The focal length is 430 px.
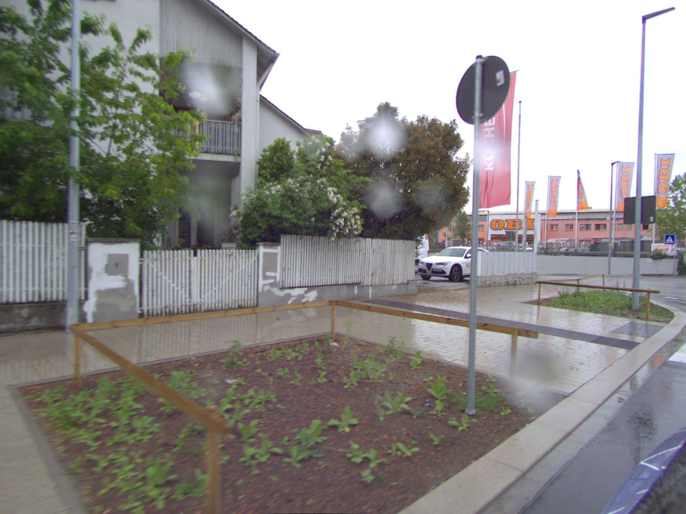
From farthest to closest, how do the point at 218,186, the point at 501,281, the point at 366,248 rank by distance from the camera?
the point at 501,281
the point at 218,186
the point at 366,248

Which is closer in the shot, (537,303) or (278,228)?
(278,228)

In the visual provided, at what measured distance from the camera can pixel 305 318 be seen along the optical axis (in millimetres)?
8196

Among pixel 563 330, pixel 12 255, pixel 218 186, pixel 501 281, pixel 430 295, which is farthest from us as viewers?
pixel 501 281

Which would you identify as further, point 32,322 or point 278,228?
point 278,228

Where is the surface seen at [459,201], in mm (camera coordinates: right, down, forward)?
(3158, -1455, 11825)

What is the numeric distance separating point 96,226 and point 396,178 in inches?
385

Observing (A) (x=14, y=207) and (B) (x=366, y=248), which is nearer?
(A) (x=14, y=207)

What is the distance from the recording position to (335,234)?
10274 millimetres

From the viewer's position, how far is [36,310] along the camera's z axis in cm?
617

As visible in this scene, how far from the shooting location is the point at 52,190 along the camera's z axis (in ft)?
23.5

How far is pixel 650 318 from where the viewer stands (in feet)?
35.4

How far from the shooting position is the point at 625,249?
136 feet

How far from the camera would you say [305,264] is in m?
10.2

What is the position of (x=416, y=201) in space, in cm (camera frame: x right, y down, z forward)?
(205, -152, 1209)

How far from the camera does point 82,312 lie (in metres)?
6.55

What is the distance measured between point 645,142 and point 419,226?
21.2ft

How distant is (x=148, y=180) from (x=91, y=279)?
194 centimetres

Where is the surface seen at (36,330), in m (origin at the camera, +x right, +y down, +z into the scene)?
(-4.64, 1.07, 6.14)

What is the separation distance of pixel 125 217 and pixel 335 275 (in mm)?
5236

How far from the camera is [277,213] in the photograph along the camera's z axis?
9268mm

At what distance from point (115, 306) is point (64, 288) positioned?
82 cm

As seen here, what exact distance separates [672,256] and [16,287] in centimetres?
4450
